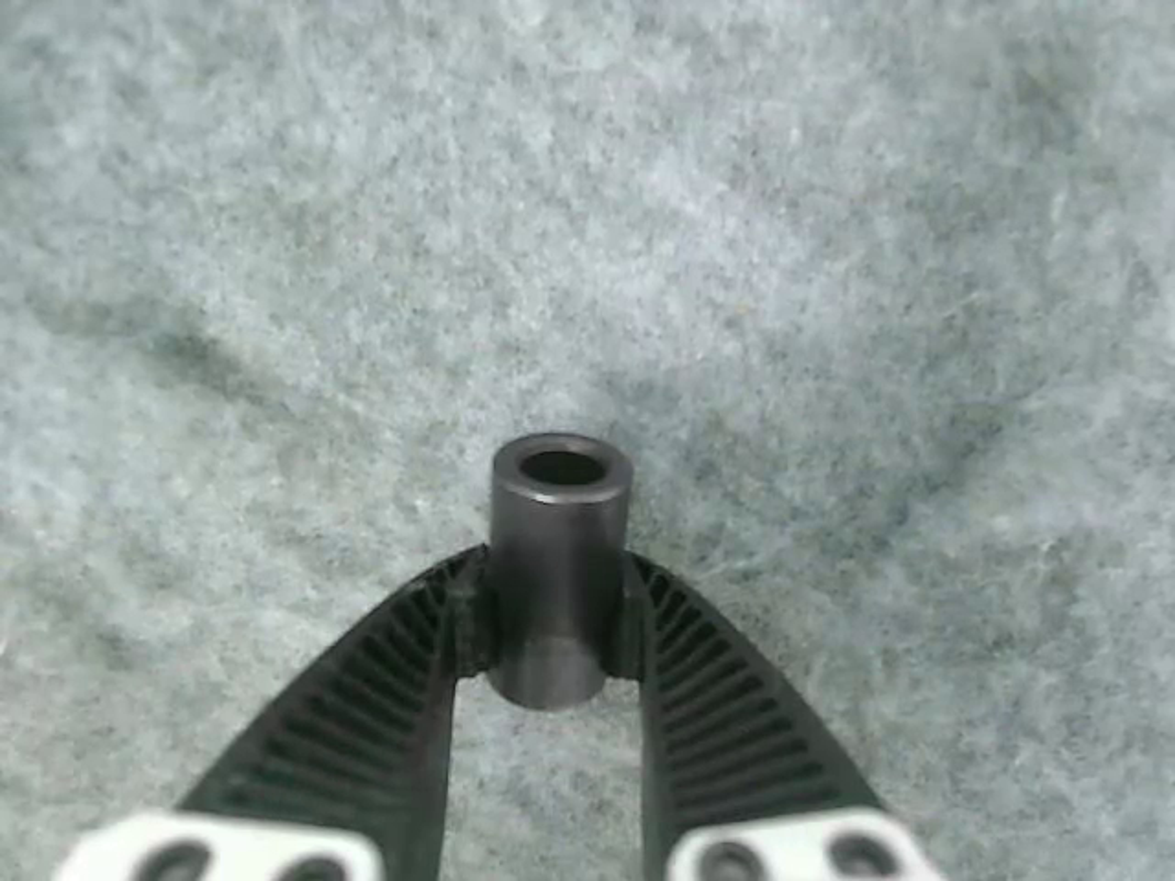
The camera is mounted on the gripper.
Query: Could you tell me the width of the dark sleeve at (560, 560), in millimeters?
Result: 19 mm
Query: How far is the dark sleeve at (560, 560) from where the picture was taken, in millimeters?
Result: 111 mm
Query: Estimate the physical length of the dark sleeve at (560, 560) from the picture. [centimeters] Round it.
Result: 4 cm
